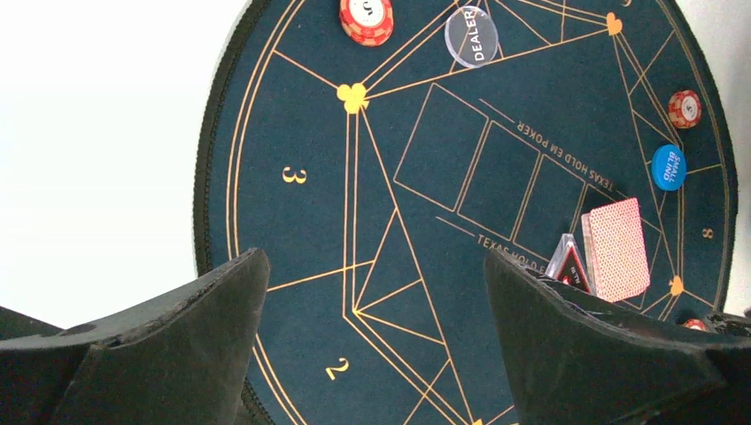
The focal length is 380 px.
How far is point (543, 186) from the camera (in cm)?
34.9
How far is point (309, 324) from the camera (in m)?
0.270
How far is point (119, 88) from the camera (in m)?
0.229
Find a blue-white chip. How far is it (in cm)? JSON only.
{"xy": [669, 159], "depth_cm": 40.8}
